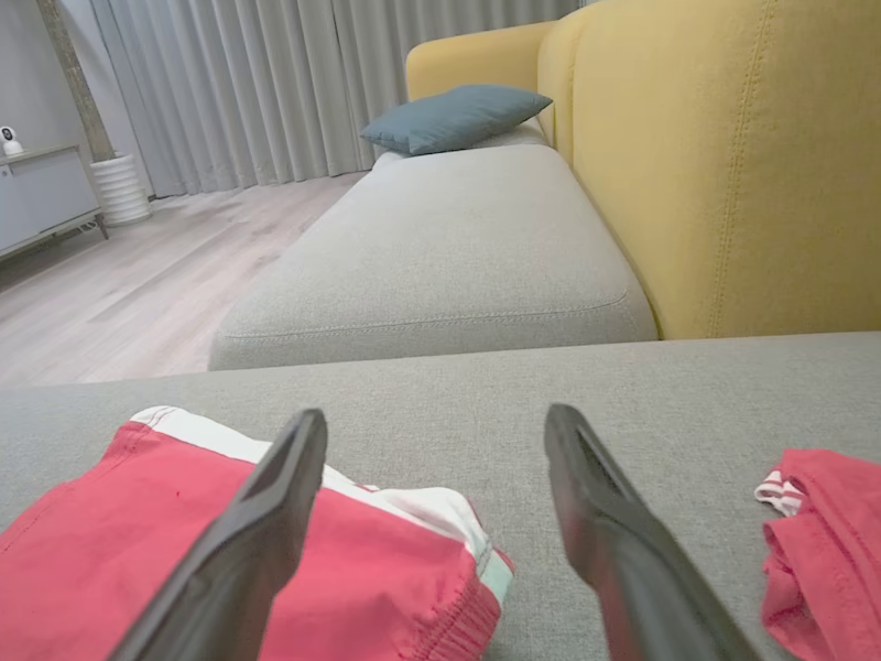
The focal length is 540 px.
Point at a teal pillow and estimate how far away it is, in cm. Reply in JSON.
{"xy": [439, 123], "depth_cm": 157.4}
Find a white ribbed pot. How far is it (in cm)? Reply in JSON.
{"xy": [126, 206], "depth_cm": 316.0}
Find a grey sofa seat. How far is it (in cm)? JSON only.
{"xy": [458, 261], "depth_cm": 69.1}
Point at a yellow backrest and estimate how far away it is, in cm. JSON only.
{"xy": [826, 109], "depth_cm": 42.1}
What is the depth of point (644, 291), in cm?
69.2
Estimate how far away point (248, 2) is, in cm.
326.0
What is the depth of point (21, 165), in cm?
240.3
